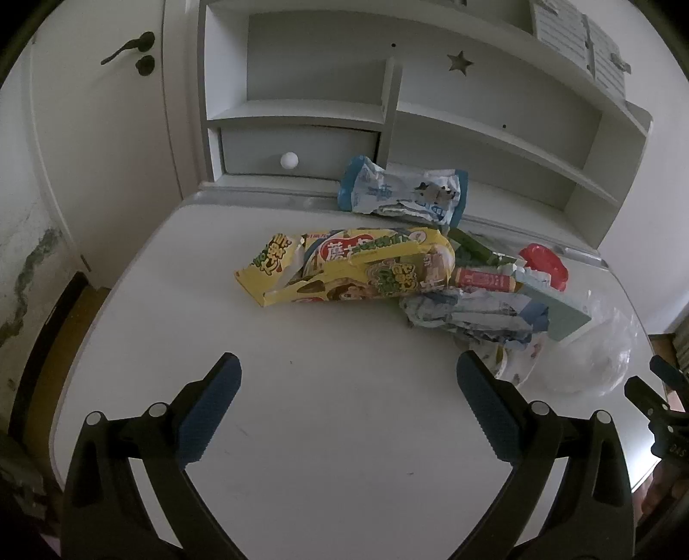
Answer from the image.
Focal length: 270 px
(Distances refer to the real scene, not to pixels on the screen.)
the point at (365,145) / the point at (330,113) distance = 2.6 inches
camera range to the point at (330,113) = 11.7 inches
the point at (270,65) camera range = 12.8 inches
